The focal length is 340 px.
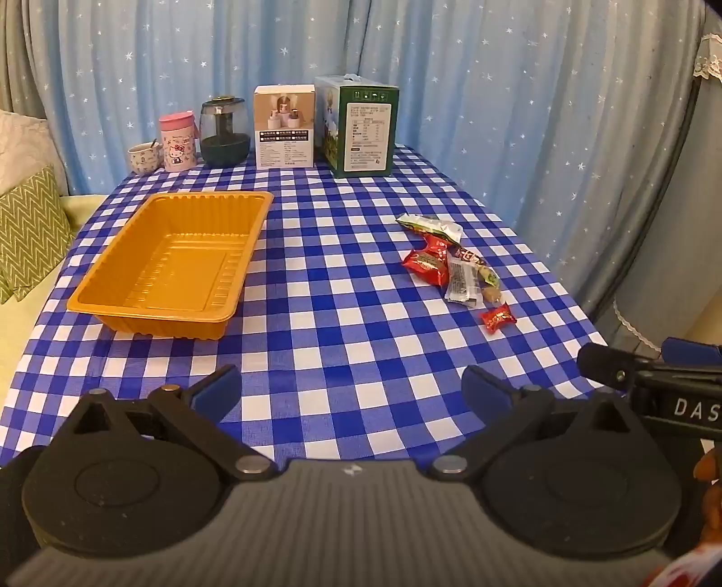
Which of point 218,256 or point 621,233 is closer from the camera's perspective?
point 218,256

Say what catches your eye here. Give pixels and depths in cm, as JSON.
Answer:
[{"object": "pink cup", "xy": [178, 140], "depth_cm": 68.4}, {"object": "orange tray", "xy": [136, 312], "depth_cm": 28.9}, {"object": "tabletop", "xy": [343, 289], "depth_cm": 43.9}, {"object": "dark jar", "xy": [224, 131], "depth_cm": 70.1}]

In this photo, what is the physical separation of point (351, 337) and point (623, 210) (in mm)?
1264

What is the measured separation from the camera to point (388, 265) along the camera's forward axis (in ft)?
1.59

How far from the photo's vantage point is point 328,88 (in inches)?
25.88

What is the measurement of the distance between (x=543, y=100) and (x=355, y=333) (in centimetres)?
103.4

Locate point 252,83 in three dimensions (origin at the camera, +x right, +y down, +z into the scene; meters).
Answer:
(-0.307, -0.627, 0.880)

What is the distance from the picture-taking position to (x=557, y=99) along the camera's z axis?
2.733ft

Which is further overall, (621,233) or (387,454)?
(621,233)

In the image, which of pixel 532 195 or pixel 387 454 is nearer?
pixel 387 454

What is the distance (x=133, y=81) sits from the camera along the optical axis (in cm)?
81.2

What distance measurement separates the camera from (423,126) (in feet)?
3.14

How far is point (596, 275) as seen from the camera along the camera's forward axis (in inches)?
46.25

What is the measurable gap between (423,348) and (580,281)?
121.7cm

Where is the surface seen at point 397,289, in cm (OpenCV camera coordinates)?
(6.1, 0.5, 44.6)

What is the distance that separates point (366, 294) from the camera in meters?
0.43

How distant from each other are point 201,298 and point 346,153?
44.0cm

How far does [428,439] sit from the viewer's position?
28.3 centimetres
